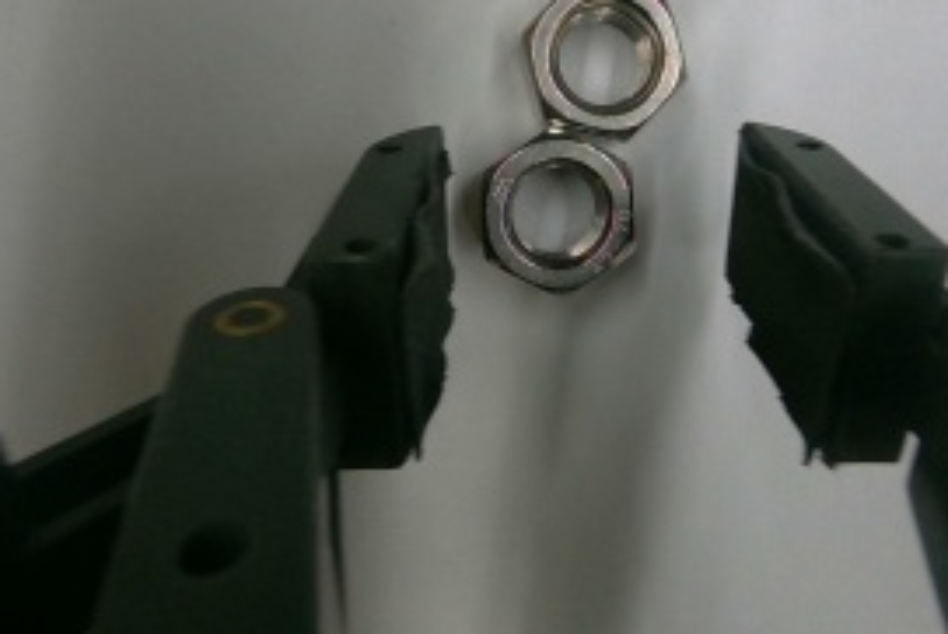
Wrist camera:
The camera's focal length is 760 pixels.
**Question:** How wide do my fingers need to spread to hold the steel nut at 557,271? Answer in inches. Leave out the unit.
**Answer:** 0.8

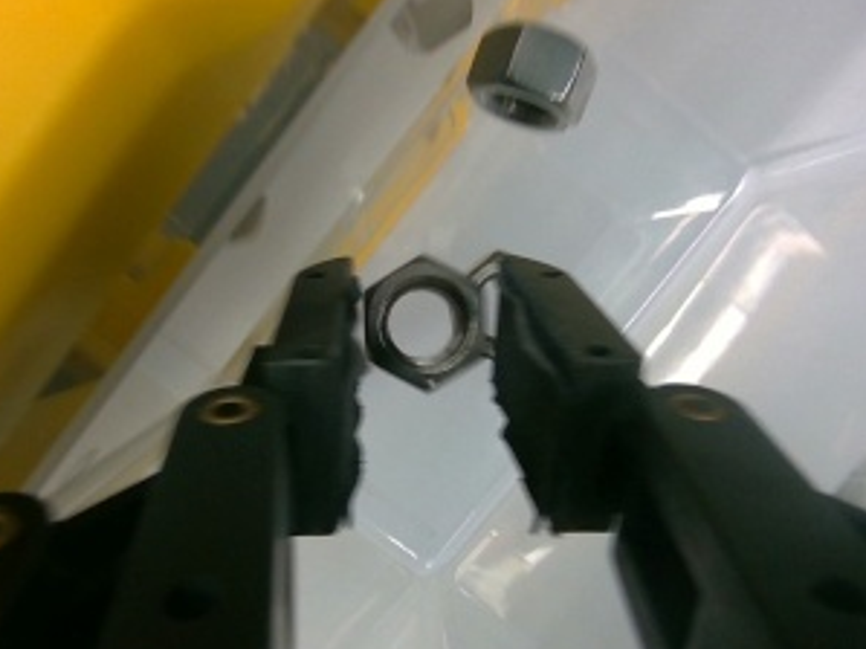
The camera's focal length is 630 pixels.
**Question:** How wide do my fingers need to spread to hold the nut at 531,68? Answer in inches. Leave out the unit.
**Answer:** 0.9

